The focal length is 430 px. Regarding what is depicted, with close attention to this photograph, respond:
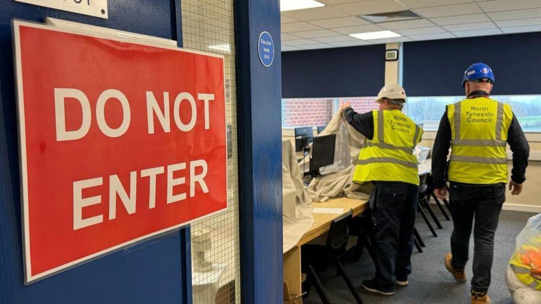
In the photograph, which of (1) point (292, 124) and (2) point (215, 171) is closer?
(2) point (215, 171)

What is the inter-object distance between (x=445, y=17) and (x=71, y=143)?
512 cm

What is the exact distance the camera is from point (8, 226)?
717 mm

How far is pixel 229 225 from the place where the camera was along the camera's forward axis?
1286 mm

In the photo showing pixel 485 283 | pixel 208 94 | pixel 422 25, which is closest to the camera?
pixel 208 94

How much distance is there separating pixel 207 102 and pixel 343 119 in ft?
8.14

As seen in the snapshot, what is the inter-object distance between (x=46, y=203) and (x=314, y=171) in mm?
3198

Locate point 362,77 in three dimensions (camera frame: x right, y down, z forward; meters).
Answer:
(1.60, -1.30, 7.42)

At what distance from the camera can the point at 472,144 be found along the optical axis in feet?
9.65

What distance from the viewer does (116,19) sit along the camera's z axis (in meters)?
0.90

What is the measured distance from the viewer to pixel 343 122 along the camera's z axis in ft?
11.6

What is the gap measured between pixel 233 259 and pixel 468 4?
13.8 ft

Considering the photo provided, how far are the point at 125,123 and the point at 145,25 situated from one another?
248mm

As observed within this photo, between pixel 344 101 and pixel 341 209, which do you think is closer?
pixel 341 209

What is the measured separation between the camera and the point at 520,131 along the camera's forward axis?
295 centimetres

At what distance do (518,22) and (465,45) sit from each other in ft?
3.74

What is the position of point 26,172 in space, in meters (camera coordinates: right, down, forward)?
(-0.41, 0.03, 0.72)

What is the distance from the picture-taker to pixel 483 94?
3008mm

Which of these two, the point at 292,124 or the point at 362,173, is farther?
the point at 292,124

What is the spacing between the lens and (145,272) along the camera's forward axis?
3.24 feet

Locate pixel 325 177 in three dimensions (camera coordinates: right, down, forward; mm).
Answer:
(482, 225, 3773)

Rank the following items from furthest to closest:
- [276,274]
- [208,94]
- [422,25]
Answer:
[422,25] → [276,274] → [208,94]

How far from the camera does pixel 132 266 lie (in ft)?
3.11
